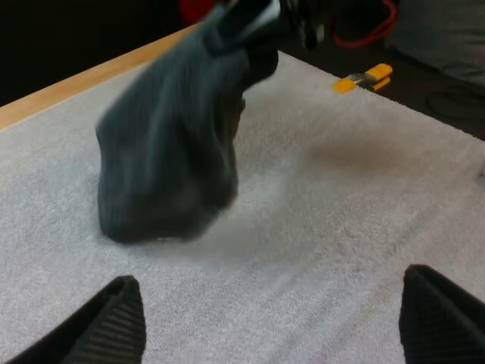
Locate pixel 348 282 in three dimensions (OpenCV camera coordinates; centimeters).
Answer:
(9.8, 9.4, 47.1)

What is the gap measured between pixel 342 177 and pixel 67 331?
0.53 metres

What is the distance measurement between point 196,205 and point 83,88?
355 millimetres

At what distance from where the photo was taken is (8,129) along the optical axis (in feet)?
2.02

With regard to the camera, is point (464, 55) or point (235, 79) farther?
point (464, 55)

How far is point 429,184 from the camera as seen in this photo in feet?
1.90

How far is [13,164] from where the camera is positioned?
57.0cm

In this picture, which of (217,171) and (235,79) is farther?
(217,171)

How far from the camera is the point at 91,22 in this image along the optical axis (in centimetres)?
113.0

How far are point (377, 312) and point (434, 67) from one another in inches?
32.48

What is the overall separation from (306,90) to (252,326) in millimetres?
419

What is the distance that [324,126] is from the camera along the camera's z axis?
2.165ft

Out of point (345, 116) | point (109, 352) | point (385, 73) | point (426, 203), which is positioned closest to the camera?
point (109, 352)

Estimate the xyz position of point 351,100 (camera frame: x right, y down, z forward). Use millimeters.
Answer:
(154, -139, 715)

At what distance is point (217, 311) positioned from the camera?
1.450ft

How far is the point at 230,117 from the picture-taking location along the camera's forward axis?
0.42 m

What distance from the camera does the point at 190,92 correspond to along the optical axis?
1.263 ft

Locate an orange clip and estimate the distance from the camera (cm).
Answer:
(363,75), 79.9 cm
